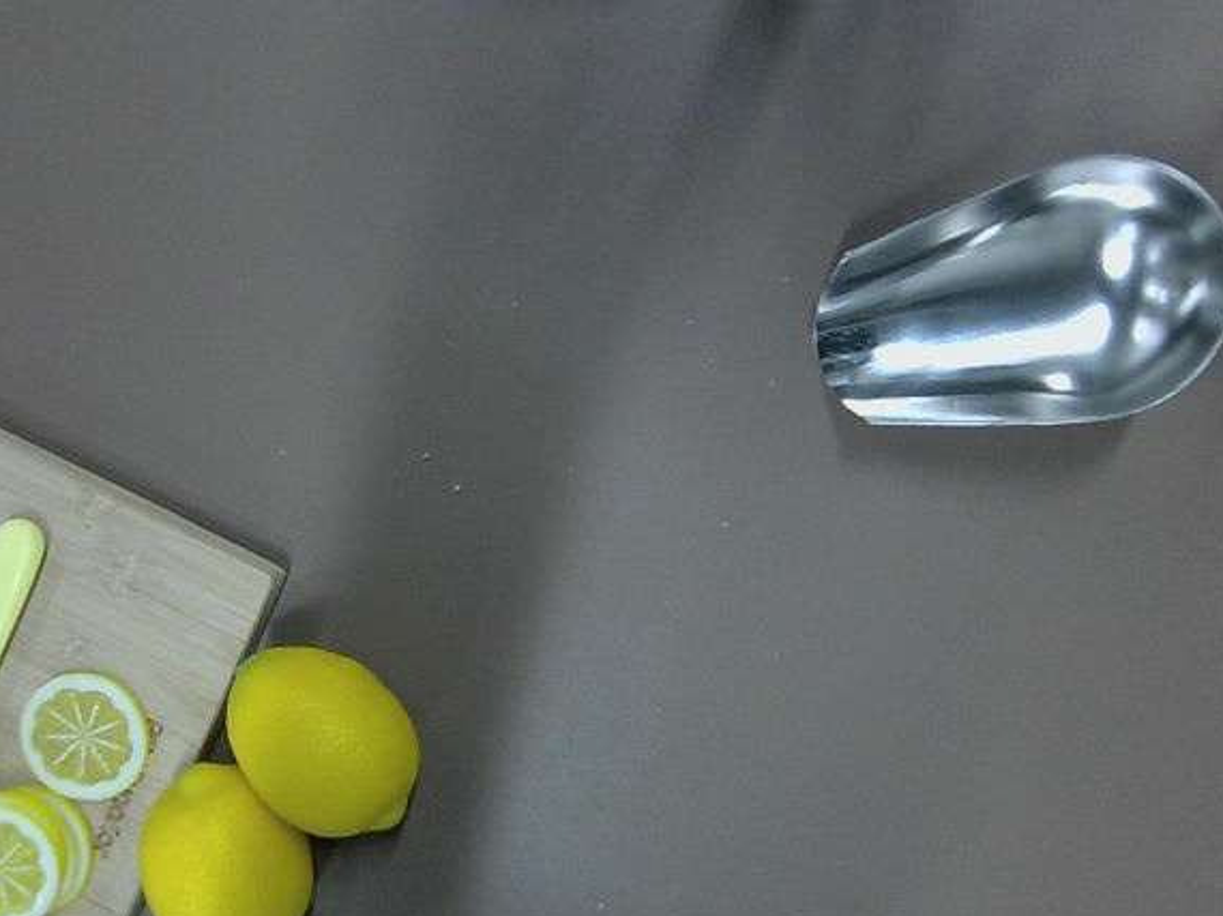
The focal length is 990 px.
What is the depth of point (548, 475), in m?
0.43
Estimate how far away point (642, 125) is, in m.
0.42
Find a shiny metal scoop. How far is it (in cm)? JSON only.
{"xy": [1067, 294], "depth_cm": 38.5}
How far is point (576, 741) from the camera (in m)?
0.44
